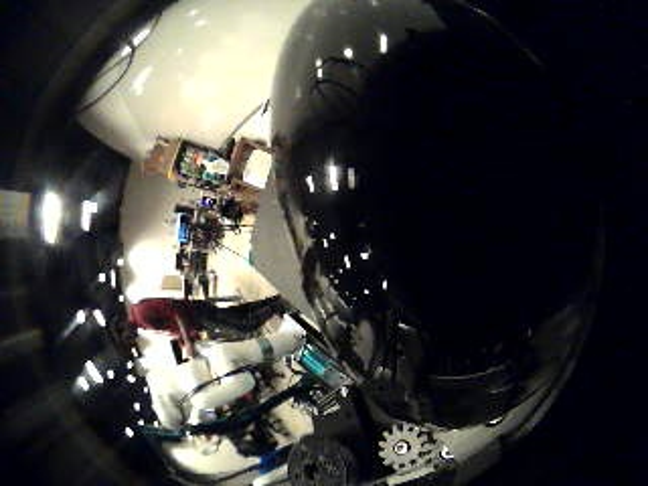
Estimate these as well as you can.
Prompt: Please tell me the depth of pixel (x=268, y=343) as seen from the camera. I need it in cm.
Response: 45.2 cm

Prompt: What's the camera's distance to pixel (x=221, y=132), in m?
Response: 1.082 m

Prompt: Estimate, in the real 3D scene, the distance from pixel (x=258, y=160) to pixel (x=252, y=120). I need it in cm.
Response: 34.4 cm

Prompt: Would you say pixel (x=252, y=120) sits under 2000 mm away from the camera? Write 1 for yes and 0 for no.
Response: 1

